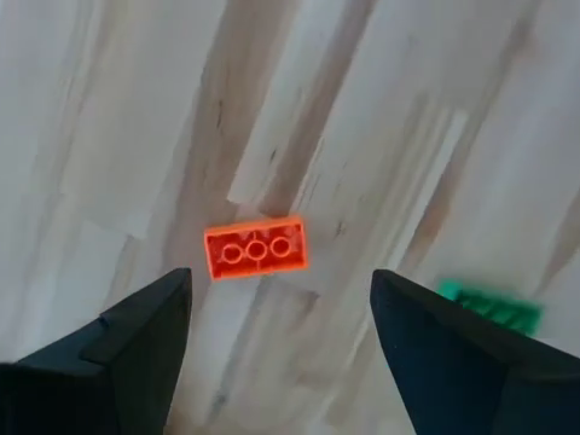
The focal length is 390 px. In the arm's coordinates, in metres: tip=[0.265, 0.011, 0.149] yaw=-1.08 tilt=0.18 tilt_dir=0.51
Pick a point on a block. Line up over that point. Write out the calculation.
Block: pixel (254, 248)
Going straight down, the gripper lands at: (268, 208)
Error right in the picture ≈ -0.010 m
Error up in the picture ≈ -0.024 m
Picture right, in the arm's axes = (cos(yaw), sin(yaw)) = (cos(-1.08), sin(-1.08)) = (0.471, -0.882)
Picture up, in the arm's axes = (-sin(yaw), cos(yaw)) = (0.882, 0.471)
Move = error right × picture right + error up × picture up = -0.010 × (0.471, -0.882) + (-0.024) × (0.882, 0.471) = (-0.026, -0.002) m
Goal = tip + move = (0.265, 0.011) + (-0.026, -0.002) = (0.239, 0.009) m
Length of the move = √((-0.026)² + (-0.002)²) = 0.026 m
Already lined up (within 0.02 m)? 0.026 ≥ 0.02, so no
